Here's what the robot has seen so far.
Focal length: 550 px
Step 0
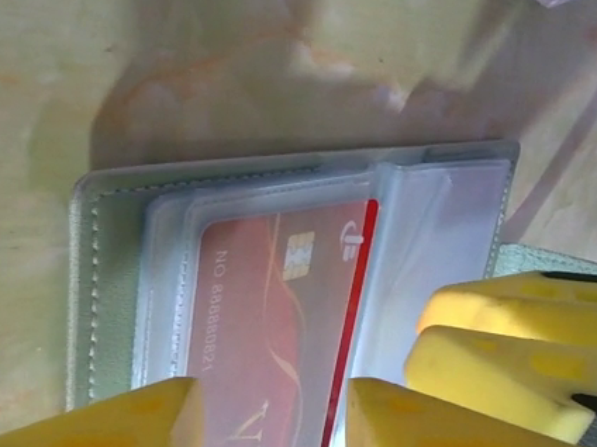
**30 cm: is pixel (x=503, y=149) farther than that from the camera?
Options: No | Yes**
No

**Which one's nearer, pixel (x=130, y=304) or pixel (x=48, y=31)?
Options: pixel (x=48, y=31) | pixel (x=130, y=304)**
pixel (x=48, y=31)

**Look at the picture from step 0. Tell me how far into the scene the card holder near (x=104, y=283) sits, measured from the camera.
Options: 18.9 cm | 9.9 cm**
9.9 cm

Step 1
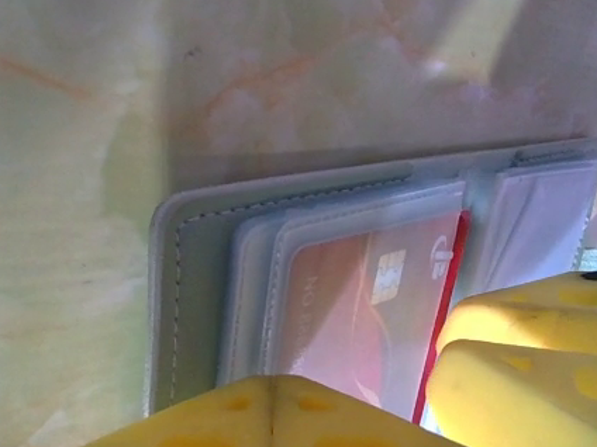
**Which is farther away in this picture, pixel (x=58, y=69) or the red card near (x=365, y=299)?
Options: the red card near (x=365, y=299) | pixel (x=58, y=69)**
the red card near (x=365, y=299)

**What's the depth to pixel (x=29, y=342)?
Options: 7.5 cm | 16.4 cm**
7.5 cm

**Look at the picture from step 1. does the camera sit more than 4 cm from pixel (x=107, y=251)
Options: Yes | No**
Yes

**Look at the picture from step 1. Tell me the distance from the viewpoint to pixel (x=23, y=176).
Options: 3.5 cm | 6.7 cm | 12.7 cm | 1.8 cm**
6.7 cm

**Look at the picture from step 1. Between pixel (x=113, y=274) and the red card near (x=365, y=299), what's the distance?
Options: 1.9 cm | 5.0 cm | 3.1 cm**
5.0 cm

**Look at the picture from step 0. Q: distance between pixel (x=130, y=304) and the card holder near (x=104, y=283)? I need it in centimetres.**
0.6 cm

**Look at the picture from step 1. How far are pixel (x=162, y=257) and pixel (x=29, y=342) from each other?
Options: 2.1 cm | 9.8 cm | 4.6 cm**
2.1 cm

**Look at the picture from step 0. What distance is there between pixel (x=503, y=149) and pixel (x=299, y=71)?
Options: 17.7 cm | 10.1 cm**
10.1 cm

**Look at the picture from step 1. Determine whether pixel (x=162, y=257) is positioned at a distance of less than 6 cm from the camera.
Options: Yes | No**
No

